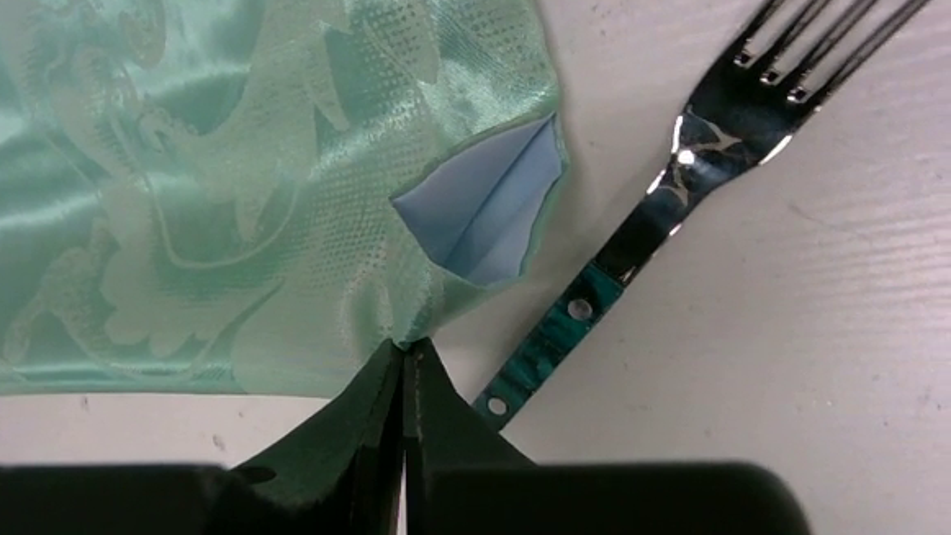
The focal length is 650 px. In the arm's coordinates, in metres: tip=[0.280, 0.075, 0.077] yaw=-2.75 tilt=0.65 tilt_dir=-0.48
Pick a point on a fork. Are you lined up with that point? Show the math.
Fork: at (673, 195)
Going straight down, the gripper lands at: (442, 315)
Gap right in the picture ≈ 0.049 m
Gap up in the picture ≈ 0.029 m
Picture right, in the arm's axes = (cos(yaw), sin(yaw)) = (cos(-2.75), sin(-2.75)) = (-0.924, -0.382)
Picture up, in the arm's axes = (-sin(yaw), cos(yaw)) = (0.382, -0.924)
Move = gap right * picture right + gap up * picture up = 0.049 * (-0.924, -0.382) + 0.029 * (0.382, -0.924) = (-0.034, -0.046) m
Goal = tip + move = (0.280, 0.075) + (-0.034, -0.046) = (0.246, 0.029) m
Length of the move = sqrt((-0.034)^2 + (-0.046)^2) = 0.057 m
Lined up (within 0.02 m)? 0.057 >= 0.02, so no
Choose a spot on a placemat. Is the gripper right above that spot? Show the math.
Placemat: at (216, 97)
Going straight down, the gripper lands at: (442, 315)
Gap right in the picture ≈ -0.088 m
Gap up in the picture ≈ 0.047 m
Picture right, in the arm's axes = (cos(yaw), sin(yaw)) = (cos(-2.75), sin(-2.75)) = (-0.924, -0.382)
Picture up, in the arm's axes = (-sin(yaw), cos(yaw)) = (0.382, -0.924)
Move = gap right * picture right + gap up * picture up = -0.088 * (-0.924, -0.382) + 0.047 * (0.382, -0.924) = (0.099, -0.010) m
Goal = tip + move = (0.280, 0.075) + (0.099, -0.010) = (0.379, 0.065) m
Length of the move = sqrt(0.099^2 + (-0.010)^2) = 0.100 m
Lined up (within 0.02 m)? 0.100 >= 0.02, so no
